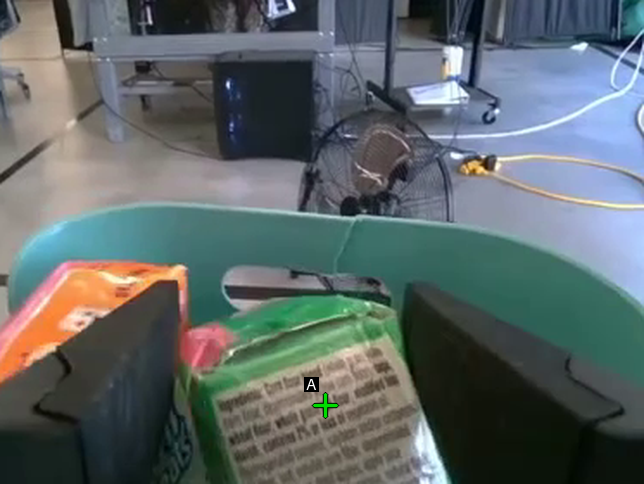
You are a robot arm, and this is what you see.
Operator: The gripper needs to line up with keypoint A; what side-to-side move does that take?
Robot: Something like 0.4 cm right.
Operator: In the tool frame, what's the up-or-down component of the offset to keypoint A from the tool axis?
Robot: Go 1.0 cm down.
